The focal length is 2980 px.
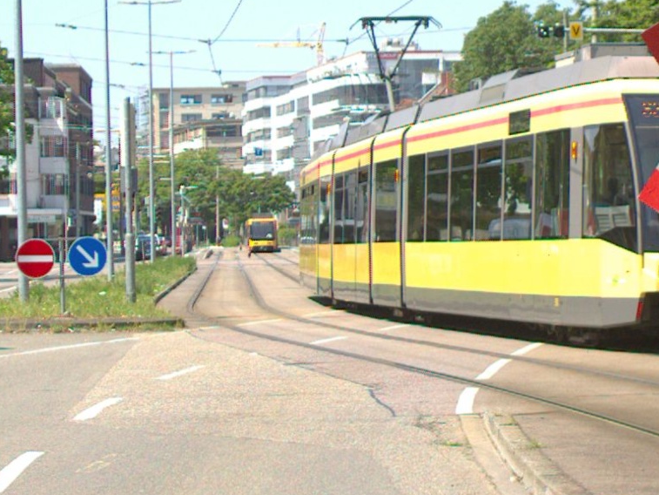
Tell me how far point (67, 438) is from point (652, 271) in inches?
505

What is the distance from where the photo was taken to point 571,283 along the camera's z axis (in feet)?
116

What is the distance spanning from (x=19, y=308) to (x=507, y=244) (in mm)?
9636

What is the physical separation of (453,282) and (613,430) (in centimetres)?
2280

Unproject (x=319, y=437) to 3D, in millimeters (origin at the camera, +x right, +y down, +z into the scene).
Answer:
(-69, 1300, 20549)

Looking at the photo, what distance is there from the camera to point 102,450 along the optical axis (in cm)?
1984

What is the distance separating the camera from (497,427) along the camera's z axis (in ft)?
70.4

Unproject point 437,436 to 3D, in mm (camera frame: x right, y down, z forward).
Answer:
(750, 1297, 20696)

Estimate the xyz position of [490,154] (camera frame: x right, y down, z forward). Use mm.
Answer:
(2186, -1253, 40626)

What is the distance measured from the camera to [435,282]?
44.6 meters

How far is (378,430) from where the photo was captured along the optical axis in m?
21.3

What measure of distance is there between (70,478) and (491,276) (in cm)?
2240

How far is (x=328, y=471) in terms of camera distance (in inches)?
707

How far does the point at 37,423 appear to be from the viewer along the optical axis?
2268 cm

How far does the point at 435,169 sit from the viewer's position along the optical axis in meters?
44.5

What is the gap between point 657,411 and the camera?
22.2 m

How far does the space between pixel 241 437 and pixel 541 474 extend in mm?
3978
